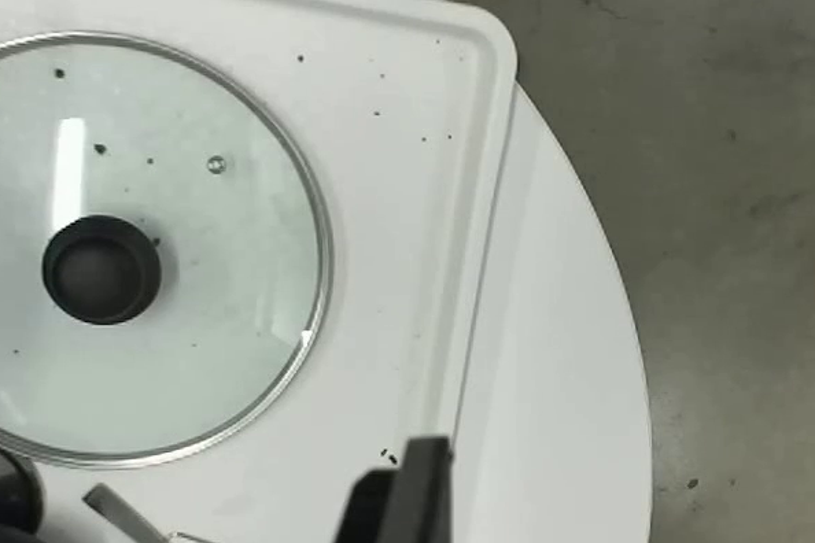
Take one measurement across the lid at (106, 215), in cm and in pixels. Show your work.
True size ≈ 24.2 cm
Opposite edges: (19, 450), (169, 49)
Size in the image = √((169 - 19)² + (450 - 49)²) = 428 px
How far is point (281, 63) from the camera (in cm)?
55.5
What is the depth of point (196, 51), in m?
0.54
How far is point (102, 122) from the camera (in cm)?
54.5
